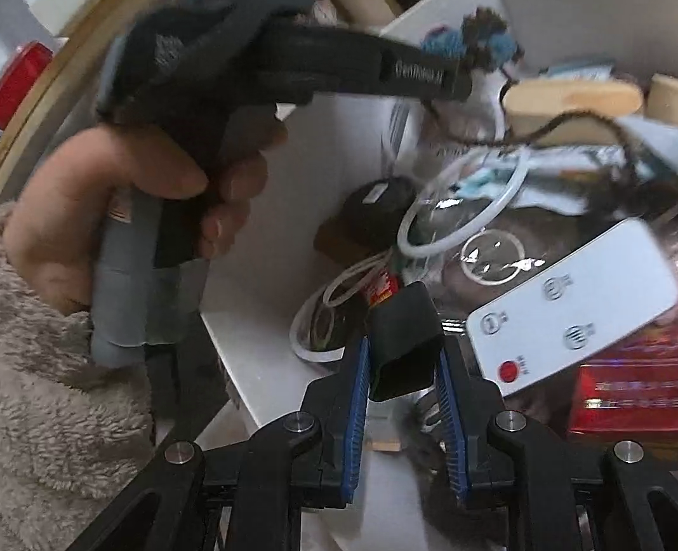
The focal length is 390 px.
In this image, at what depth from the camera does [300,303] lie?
0.880 ft

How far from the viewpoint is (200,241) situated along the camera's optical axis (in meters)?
0.143

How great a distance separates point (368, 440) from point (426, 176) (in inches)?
6.36

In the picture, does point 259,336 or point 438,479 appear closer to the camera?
point 438,479

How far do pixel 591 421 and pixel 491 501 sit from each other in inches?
2.21

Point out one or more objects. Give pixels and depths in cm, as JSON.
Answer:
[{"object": "red packet", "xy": [647, 395], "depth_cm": 9.2}, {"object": "white remote", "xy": [578, 300], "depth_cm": 12.4}, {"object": "small black block", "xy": [404, 348], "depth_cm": 11.3}]

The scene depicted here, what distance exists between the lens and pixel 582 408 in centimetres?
10.2

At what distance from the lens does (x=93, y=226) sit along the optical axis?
0.411 ft

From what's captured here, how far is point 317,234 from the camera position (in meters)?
0.266

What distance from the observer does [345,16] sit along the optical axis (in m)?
0.531

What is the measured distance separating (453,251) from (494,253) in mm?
19

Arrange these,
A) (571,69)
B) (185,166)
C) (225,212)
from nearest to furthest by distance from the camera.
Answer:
(185,166), (225,212), (571,69)

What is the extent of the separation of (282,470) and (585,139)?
201 millimetres

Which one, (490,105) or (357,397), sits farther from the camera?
(490,105)

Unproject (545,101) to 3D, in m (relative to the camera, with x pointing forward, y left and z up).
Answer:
(0.181, -0.113, 0.097)

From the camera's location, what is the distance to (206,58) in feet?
0.271

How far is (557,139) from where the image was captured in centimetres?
18.1

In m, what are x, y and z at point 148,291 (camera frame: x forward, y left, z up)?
(0.137, 0.073, -0.007)
